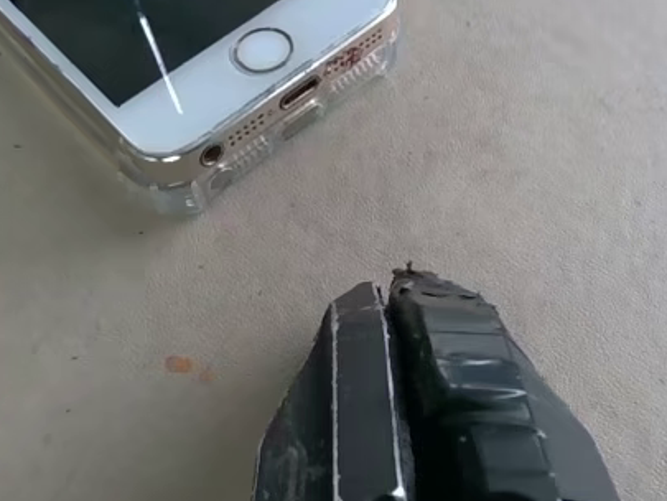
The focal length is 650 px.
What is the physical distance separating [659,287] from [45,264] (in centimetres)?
10.5

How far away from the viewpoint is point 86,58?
114mm

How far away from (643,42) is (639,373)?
74 millimetres

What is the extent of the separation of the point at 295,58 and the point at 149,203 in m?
0.04

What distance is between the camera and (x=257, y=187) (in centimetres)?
12.0

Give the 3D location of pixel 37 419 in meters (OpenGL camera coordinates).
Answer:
(-0.046, -0.026, -0.099)

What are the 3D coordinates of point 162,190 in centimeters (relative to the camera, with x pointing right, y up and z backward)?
(-2.9, 1.0, -11.0)

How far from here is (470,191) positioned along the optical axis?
0.12 metres

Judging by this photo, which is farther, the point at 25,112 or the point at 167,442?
the point at 25,112

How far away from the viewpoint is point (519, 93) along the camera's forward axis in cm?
13.0

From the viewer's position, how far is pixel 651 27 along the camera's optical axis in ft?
0.46

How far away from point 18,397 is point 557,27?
0.13m

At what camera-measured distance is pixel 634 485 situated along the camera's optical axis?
9.3 cm

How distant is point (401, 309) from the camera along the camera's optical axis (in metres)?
0.08

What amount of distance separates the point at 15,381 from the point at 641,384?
0.10m

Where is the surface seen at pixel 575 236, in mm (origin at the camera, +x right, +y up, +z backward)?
(42, 2, -114)

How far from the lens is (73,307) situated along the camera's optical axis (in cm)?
10.8

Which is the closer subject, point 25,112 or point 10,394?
point 10,394

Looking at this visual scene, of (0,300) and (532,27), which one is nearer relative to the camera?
(0,300)

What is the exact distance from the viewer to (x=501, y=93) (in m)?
0.13

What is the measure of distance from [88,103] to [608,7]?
0.363 ft
